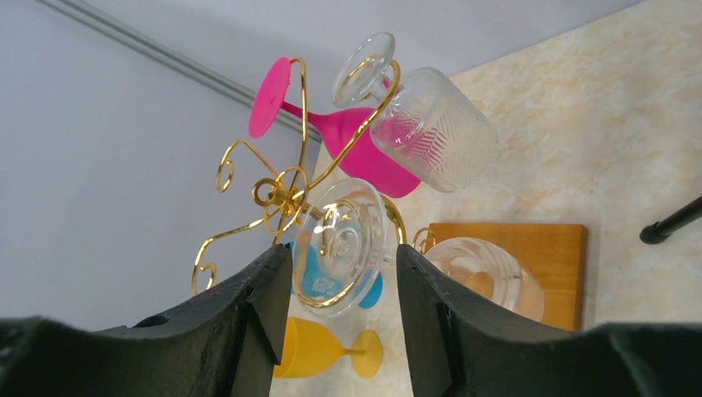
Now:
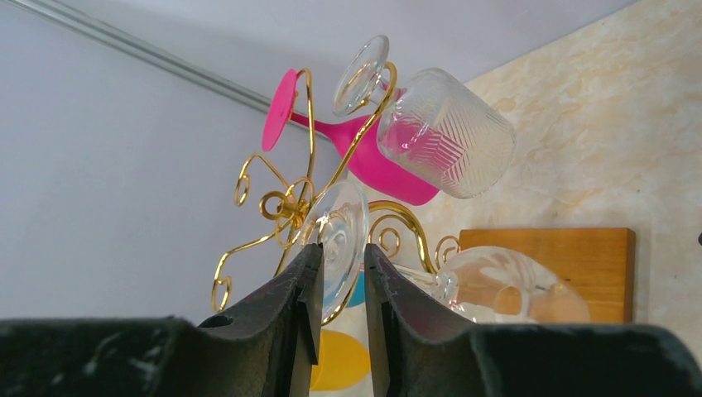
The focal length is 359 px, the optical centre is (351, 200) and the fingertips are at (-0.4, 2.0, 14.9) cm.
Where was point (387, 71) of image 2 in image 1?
[390, 68]
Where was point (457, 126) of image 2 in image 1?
[451, 124]
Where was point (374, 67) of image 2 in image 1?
[381, 64]
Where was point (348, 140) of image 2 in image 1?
[335, 131]
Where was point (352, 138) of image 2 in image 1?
[340, 130]
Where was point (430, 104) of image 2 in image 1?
[426, 102]
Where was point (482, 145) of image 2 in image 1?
[470, 144]
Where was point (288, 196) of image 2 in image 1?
[279, 183]
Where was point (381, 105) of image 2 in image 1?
[384, 101]
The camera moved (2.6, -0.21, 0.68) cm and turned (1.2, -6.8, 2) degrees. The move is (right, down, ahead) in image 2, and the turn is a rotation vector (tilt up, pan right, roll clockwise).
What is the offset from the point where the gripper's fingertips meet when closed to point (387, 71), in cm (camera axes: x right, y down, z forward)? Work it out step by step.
Match in image 1: (390, 68)
Lens distortion: small
Without the rotation = (390, 68) rotated by (-1.2, 6.8, -2) degrees = (429, 72)
Disparity in x = 429 - 387 = 42 px
Pixels from centre = 429 - 351 = 78 px
Depth = (focal length * move right - pixels from centre * move ahead) / disparity = (359 * 2.6 - 78 * 0.68) / 42 = (933.4 - 53.04) / 42 = 880.36 / 42 = 21.0 cm
Right of the camera = (x - centre x) * depth / focal length = (387 - 351) * 21.0 / 359 = 2.1 cm
Down from the camera = (y - centre y) * depth / focal length = (71 - 200) * 21.0 / 359 = -7.5 cm
From the fingertips = (right, down, depth) - fingertips = (2.1, -7.5, 21.0) - (-0.4, 2.0, 14.9) = (2.5, -9.5, 6.1) cm
Between the fingers? no
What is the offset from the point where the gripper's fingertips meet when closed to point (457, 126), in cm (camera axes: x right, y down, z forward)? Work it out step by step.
Match in image 1: (451, 124)
Lens distortion: small
Without the rotation = (451, 124) rotated by (-1.2, 6.8, -2) degrees = (495, 125)
Disparity in x = 495 - 457 = 38 px
Pixels from centre = 495 - 351 = 144 px
Depth = (focal length * move right - pixels from centre * move ahead) / disparity = (359 * 2.6 - 144 * 0.68) / 38 = (933.4 - 97.92) / 38 = 835.48 / 38 = 22.0 cm
Right of the camera = (x - centre x) * depth / focal length = (457 - 351) * 22.0 / 359 = 6.5 cm
Down from the camera = (y - centre y) * depth / focal length = (126 - 200) * 22.0 / 359 = -4.5 cm
From the fingertips = (right, down, depth) - fingertips = (6.5, -4.5, 22.0) - (-0.4, 2.0, 14.9) = (6.9, -6.5, 7.1) cm
Between the fingers? no
